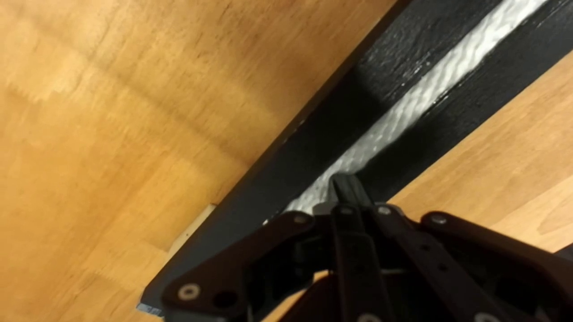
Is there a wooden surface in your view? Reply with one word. Yes
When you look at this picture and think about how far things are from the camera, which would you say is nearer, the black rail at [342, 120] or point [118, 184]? the black rail at [342, 120]
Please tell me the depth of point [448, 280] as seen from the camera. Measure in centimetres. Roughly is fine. 8 cm
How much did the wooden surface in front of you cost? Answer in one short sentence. I can't tell its price from the photo.
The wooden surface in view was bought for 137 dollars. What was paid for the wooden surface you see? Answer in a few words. 137 dollars
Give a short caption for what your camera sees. Gripper over a striped black bar on wood
